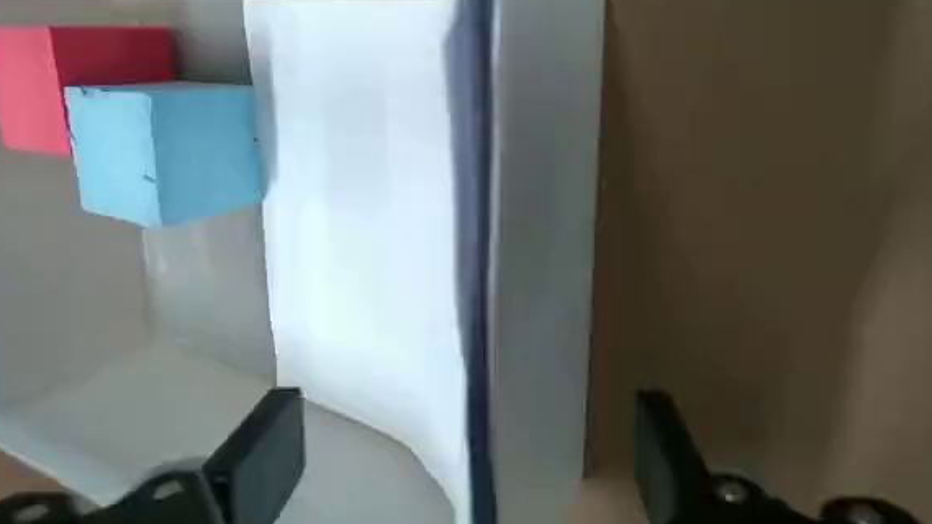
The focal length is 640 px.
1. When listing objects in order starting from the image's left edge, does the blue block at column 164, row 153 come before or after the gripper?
Before.
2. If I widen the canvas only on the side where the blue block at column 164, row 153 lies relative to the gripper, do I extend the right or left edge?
Left.
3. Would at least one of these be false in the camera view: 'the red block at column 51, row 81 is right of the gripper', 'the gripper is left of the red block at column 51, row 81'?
Yes.
